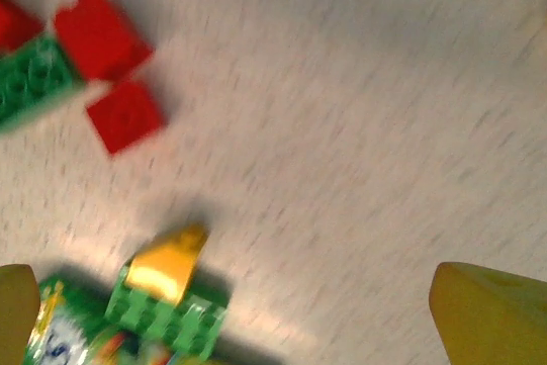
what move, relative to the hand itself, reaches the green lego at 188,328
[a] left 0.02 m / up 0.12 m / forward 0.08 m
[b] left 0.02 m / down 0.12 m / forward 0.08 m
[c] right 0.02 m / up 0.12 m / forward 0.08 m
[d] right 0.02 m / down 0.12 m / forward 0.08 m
[b]
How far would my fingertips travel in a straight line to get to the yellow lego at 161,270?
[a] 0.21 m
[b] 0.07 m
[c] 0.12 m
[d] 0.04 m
[c]
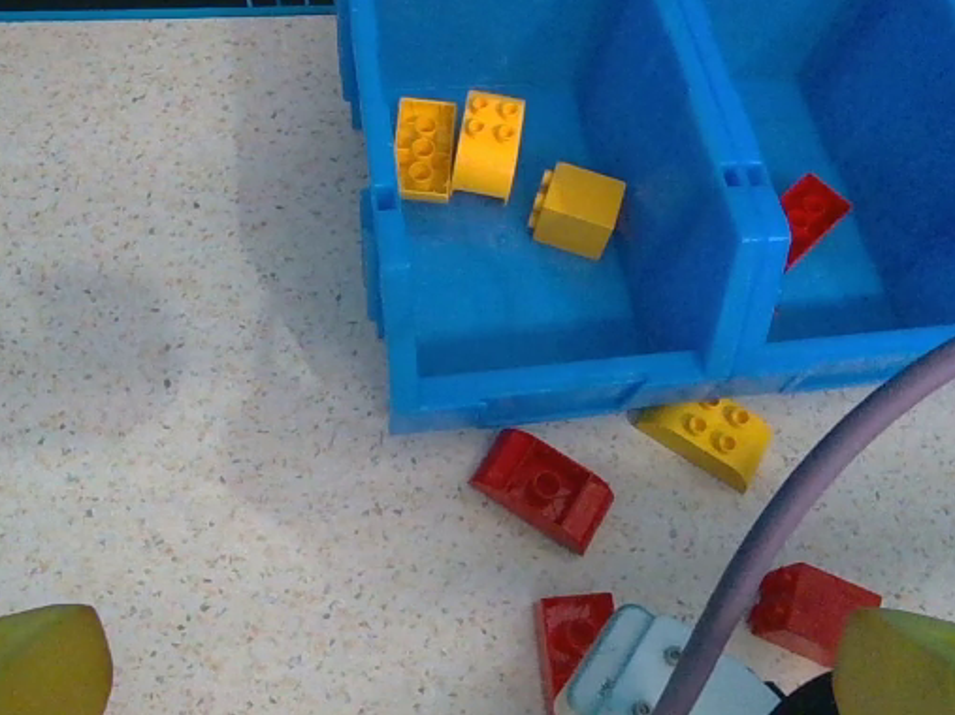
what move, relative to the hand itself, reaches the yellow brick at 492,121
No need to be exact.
right 0.01 m / up 0.02 m / forward 0.34 m
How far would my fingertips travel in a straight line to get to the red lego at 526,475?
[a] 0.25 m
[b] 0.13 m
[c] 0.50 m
[a]
